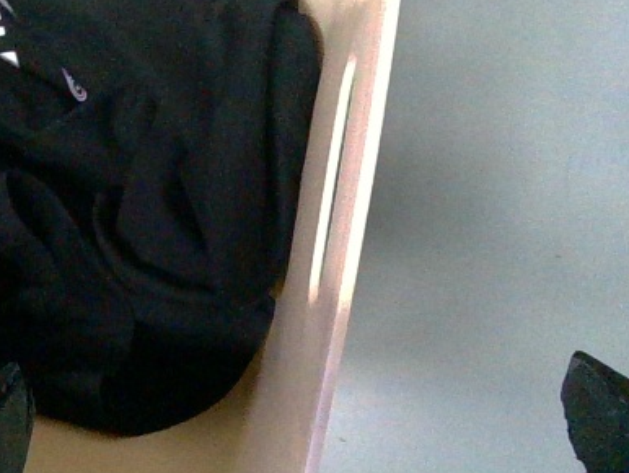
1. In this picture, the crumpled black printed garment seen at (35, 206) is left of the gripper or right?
left
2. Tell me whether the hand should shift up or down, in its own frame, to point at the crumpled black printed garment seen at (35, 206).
down
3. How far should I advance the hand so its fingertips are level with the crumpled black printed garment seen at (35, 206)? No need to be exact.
21 centimetres
